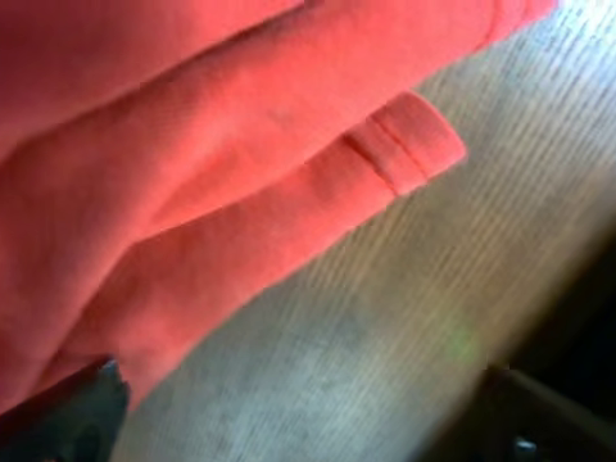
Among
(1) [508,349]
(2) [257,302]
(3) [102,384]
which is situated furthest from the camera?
(1) [508,349]

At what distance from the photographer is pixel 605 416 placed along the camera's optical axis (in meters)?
0.122

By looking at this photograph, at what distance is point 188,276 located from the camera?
9.7cm

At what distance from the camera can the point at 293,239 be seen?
96 millimetres

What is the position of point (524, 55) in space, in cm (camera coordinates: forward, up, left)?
(9.6, 4.1, -5.0)

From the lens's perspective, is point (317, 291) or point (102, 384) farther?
point (317, 291)

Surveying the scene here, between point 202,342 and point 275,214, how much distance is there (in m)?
0.052

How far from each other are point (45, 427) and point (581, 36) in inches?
5.26

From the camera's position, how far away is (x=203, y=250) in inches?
3.79

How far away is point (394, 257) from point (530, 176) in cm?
4.2

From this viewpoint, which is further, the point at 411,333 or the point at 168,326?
the point at 411,333

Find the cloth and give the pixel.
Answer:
(86, 167)

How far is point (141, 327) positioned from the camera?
99 millimetres

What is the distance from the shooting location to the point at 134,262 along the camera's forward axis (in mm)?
97

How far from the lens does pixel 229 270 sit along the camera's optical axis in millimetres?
97

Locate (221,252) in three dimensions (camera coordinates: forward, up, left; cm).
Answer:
(9.6, -0.5, 2.0)

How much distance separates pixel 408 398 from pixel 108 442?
0.099m

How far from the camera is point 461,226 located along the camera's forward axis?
11.6 cm
